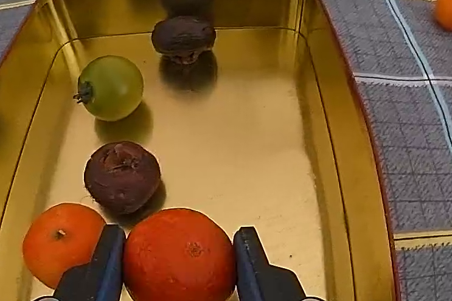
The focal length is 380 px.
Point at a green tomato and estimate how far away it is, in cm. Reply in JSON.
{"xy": [111, 86], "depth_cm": 19.0}
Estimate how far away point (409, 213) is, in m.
0.158
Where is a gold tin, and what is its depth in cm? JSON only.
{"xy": [253, 123], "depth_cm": 20.2}
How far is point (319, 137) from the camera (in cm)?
19.1
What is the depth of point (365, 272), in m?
0.129
